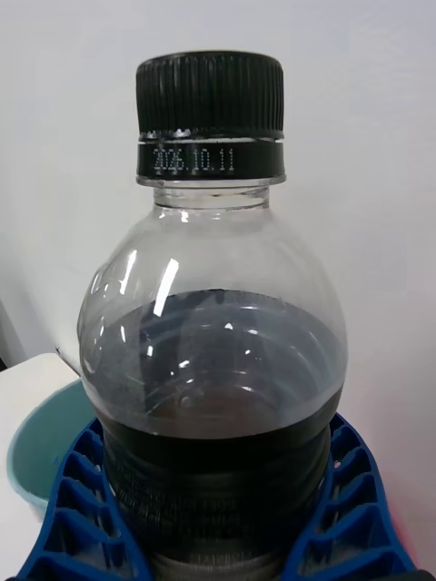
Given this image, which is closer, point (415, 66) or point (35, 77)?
point (415, 66)

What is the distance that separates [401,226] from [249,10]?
0.449 feet

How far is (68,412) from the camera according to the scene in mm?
357

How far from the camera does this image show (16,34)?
398mm

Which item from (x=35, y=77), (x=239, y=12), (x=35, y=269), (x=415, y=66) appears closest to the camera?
(x=415, y=66)

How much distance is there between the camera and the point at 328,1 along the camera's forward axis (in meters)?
0.16

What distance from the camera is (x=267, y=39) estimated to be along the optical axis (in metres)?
0.18

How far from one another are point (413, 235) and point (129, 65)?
240mm

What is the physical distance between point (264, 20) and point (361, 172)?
93 mm

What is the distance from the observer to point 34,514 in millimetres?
474

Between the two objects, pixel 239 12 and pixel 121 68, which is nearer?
pixel 239 12

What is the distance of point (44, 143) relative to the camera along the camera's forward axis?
0.45m

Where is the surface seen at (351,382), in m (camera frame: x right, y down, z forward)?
(0.086, 0.056, 0.223)

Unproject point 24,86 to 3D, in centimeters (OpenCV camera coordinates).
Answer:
(-23.1, -25.3, 43.0)

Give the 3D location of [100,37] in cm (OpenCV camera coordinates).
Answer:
(-9.2, -20.7, 28.4)

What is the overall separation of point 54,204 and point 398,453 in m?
0.49

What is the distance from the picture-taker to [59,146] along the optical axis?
1.368 ft

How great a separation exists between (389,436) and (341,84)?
0.20m

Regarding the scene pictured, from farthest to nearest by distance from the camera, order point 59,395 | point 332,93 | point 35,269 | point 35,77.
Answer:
point 35,269, point 35,77, point 59,395, point 332,93

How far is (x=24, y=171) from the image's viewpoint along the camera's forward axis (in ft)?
1.78

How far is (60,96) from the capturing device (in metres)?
0.37

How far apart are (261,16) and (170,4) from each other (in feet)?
0.25

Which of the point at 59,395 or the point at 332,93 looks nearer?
the point at 332,93
